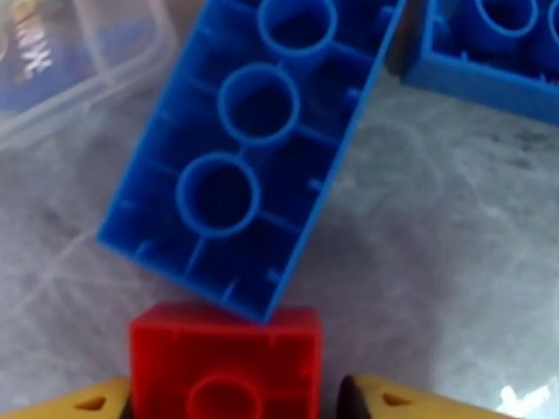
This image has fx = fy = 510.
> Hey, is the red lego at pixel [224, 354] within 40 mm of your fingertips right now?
Yes
